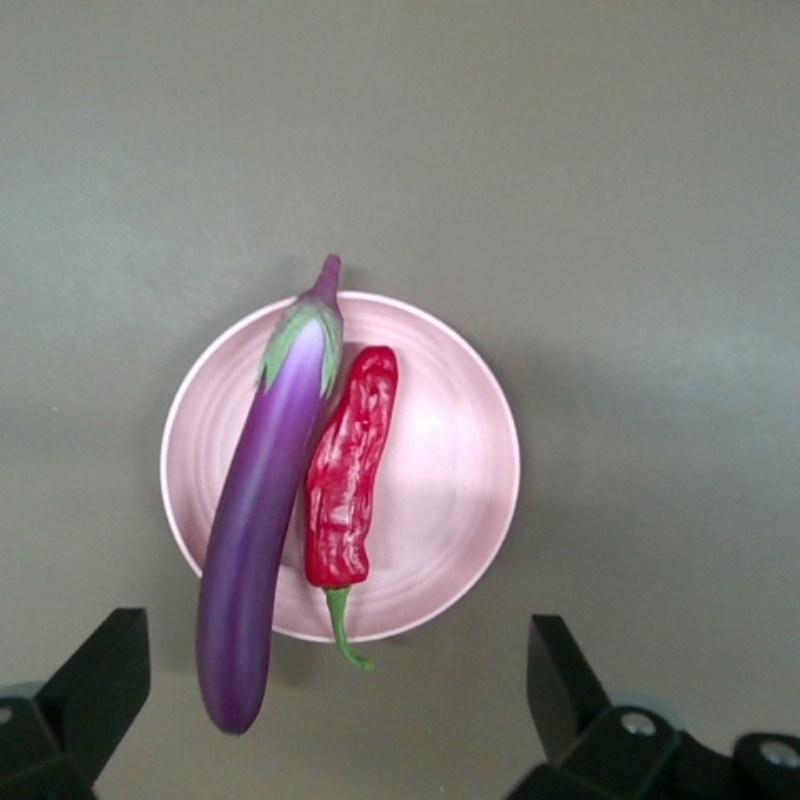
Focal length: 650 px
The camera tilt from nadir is 8°.
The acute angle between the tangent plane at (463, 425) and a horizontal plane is 24°.
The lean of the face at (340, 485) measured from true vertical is 87°.
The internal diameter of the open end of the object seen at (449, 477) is 19 cm.
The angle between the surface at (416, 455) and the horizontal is 3°.
